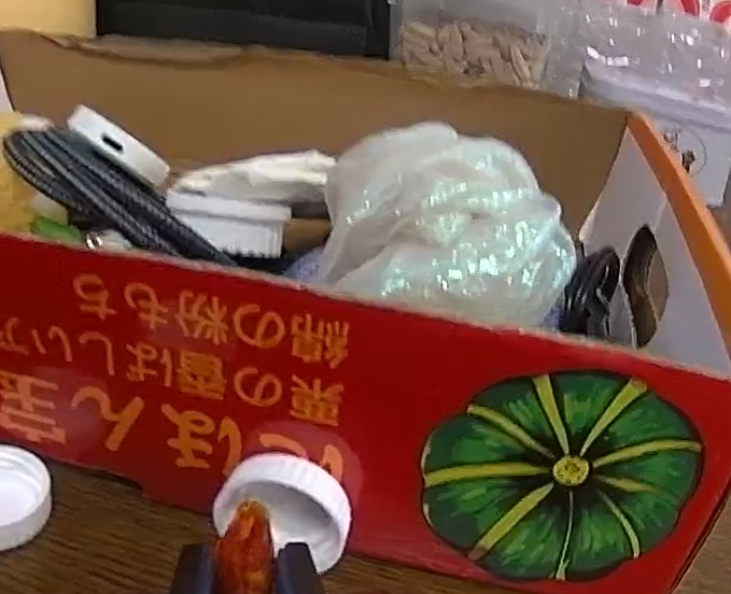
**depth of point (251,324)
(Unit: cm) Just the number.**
15.7

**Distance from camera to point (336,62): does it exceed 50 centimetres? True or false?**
False.

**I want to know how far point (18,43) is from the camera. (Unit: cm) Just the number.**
37.3

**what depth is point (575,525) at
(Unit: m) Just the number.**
0.166

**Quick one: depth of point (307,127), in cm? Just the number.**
37.2

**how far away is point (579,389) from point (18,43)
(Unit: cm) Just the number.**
34.6

